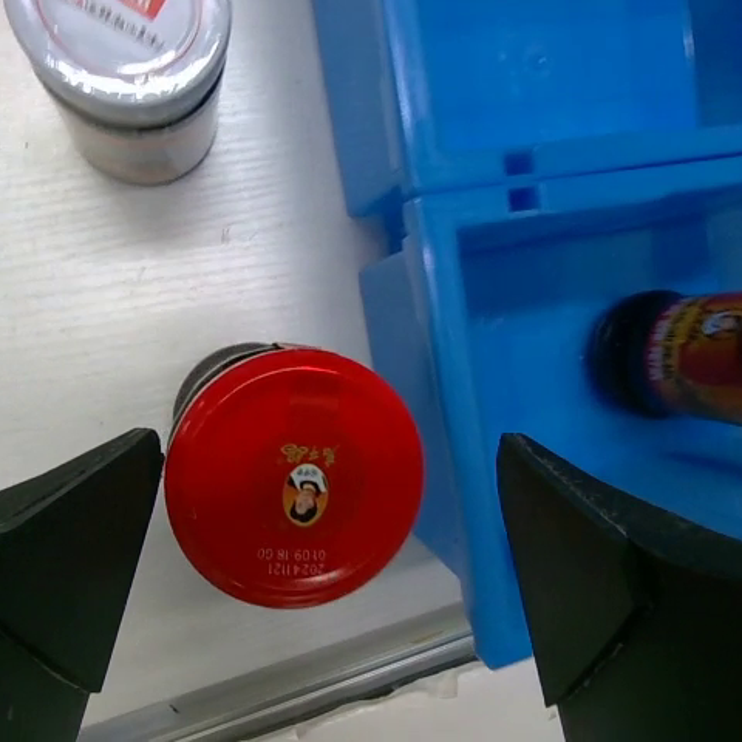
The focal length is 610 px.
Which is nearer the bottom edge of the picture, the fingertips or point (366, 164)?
The fingertips are closer to the bottom edge than point (366, 164).
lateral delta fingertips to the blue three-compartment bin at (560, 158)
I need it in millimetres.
For the blue three-compartment bin at (560, 158): 71 millimetres right.
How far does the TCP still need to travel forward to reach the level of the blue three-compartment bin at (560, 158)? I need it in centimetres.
Looks like 9.1 centimetres.
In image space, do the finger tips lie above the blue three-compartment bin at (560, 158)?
No.
